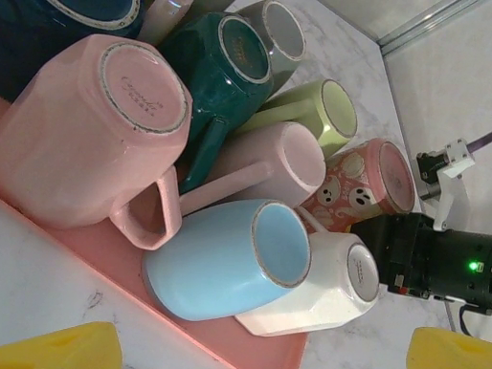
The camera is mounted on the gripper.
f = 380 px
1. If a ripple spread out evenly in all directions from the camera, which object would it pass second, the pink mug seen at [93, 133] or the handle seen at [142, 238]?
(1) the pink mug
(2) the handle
(2)
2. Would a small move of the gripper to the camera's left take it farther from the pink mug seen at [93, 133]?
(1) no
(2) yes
(1)
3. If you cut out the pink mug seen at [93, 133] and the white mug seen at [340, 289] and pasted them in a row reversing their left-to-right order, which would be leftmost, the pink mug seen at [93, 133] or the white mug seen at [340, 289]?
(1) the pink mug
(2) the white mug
(2)
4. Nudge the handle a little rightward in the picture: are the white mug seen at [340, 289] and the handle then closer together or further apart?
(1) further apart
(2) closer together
(2)
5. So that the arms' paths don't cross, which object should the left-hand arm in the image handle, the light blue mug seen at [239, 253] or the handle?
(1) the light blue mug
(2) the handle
(2)
